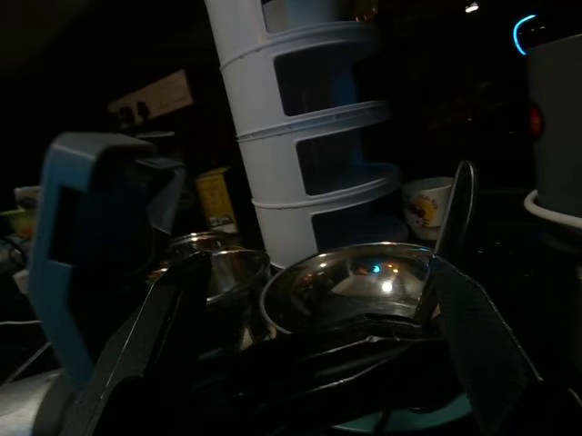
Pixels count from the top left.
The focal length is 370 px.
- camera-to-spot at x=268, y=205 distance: 518 mm
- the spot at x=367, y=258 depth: 361 mm
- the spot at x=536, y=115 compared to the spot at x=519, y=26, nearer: The spot at x=536, y=115
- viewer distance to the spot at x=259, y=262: 442 mm
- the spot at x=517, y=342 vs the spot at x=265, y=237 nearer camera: The spot at x=517, y=342
